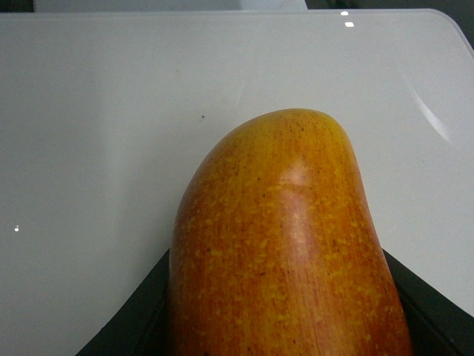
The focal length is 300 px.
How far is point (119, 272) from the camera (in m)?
0.11
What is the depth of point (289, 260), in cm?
5.8
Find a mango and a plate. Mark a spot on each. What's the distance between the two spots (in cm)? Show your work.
Mango: at (281, 245), depth ≈ 5.9 cm
Plate: at (112, 112), depth ≈ 13.2 cm
Offset in the image plane ≈ 8.0 cm
Depth offset = 13.2 − 5.9 = 7.3 cm
Distance = √(offset in the image plane² + depth offset²) = √(8.0² + 7.3²) = 10.8 cm
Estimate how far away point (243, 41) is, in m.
0.16
